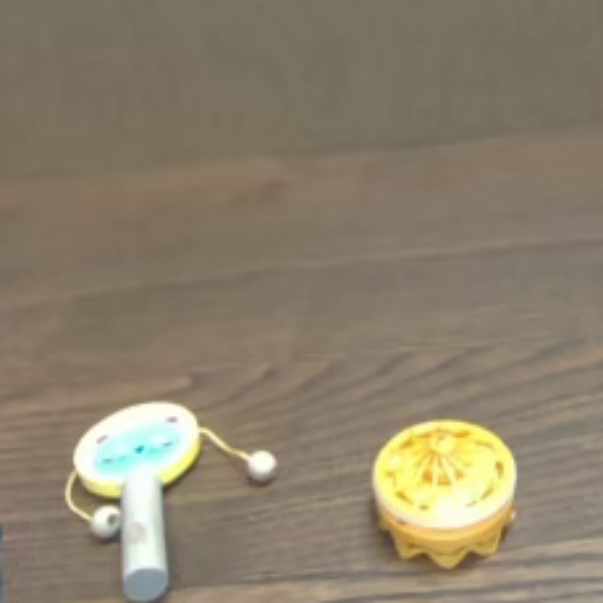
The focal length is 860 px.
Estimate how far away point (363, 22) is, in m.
0.576
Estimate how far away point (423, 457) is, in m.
0.313
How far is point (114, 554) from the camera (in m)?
0.310
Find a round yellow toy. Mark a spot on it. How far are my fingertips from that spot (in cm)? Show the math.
Where the fingertips would meet: at (410, 543), depth ≈ 9.5 cm
Round yellow toy: at (444, 475), depth ≈ 30.5 cm
Ahead = object depth − fingertip depth = 30.5 − 9.5 = 21.0 cm
Right of the fingertips ≈ 1.0 cm
Down from the fingertips ≈ 5.0 cm
Distance = √(ahead² + right² + down²) = √(21.0² + 1.0² + 5.0²) = 21.6 cm
